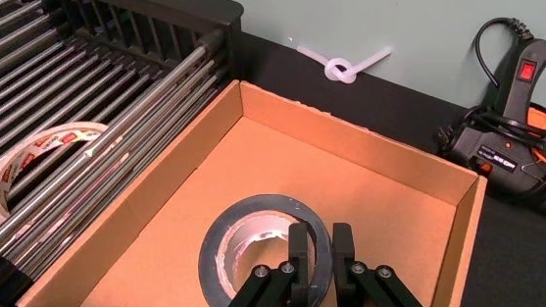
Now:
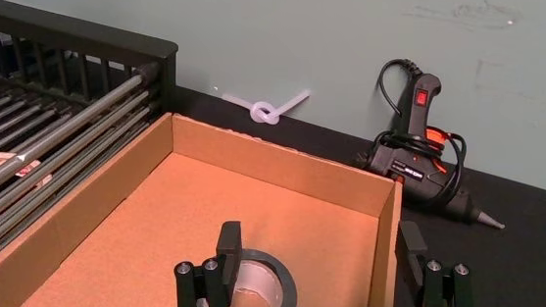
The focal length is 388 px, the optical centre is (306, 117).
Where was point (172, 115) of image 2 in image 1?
[239, 82]
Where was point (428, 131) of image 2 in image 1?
[531, 111]
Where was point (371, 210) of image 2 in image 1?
[447, 197]
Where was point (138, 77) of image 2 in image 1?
[202, 49]
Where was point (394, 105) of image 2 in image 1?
[490, 73]
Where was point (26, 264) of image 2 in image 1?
[107, 240]
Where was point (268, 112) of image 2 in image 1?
[344, 69]
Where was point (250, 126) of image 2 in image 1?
[323, 84]
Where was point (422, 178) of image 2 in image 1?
[515, 168]
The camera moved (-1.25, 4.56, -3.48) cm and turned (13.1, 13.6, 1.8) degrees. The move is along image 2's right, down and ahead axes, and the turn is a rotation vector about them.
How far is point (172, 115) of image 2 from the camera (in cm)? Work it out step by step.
Match in image 1: (239, 82)
Lens distortion: small
With the camera's turn undone = (239, 82) rotated by (-13.1, -13.6, -1.8) degrees = (137, 176)
Parallax in y = 176 − 115 = 61 px
Pixels from centre = 176 − 117 = 59 px
Depth = (focal length × move down − pixels from centre × move ahead) / parallax = (388 × 4.56 − 59 × (-3.48)) / 61 = (1769.28 − (-205.32)) / 61 = 1974.6 / 61 = 32.4 cm
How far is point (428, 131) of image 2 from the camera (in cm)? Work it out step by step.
Match in image 1: (531, 111)
Lens distortion: small
With the camera's turn undone = (531, 111) rotated by (-13.1, -13.6, -1.8) degrees = (425, 192)
Parallax in y = 192 − 131 = 61 px
Pixels from centre = 192 − 117 = 75 px
Depth = (focal length × move down − pixels from centre × move ahead) / parallax = (388 × 4.56 − 75 × (-3.48)) / 61 = (1769.28 − (-261)) / 61 = 2030.28 / 61 = 33.3 cm
